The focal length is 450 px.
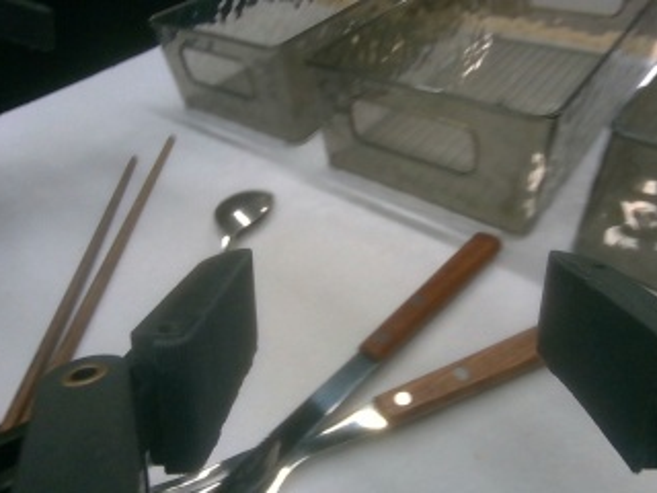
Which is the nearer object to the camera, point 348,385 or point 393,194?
point 348,385

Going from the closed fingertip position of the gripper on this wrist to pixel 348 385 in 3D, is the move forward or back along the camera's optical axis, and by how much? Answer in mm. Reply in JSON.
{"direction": "forward", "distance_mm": 81}

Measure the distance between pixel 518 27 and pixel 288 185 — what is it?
0.951ft

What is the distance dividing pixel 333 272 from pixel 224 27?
0.302 meters

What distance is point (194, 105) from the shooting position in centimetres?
41.0

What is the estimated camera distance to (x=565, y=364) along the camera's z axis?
0.287ft

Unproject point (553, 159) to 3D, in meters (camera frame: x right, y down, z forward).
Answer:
(0.115, -0.045, 0.221)

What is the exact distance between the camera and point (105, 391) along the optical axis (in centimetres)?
6.1

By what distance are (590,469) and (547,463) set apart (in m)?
0.015

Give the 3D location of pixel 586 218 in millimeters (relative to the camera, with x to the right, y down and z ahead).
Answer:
(127, -14, 211)

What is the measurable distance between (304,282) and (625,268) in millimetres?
163

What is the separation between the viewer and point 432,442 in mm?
177

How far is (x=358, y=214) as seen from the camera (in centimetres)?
28.1

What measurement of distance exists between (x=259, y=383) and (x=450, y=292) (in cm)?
10.1

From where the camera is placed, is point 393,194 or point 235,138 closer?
point 393,194

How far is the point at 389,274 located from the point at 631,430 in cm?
17.4

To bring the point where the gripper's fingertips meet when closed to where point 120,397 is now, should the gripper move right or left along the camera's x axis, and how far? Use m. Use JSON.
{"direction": "left", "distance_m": 0.043}

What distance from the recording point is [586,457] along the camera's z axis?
16.4 centimetres

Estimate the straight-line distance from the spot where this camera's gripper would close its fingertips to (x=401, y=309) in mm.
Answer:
104

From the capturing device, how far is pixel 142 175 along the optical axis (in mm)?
350

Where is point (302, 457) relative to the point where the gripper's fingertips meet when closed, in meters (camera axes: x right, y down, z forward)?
(-0.026, 0.076, 0.064)

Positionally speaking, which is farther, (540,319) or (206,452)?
(540,319)

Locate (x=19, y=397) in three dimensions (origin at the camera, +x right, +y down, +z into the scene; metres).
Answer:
(-0.147, 0.072, 0.221)

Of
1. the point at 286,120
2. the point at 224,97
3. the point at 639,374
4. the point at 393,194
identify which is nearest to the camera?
the point at 639,374

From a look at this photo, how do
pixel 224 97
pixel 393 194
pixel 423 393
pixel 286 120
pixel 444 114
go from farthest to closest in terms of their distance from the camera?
pixel 224 97 > pixel 286 120 > pixel 393 194 > pixel 444 114 > pixel 423 393

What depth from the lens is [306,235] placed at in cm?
27.5

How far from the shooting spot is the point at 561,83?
14.01 inches
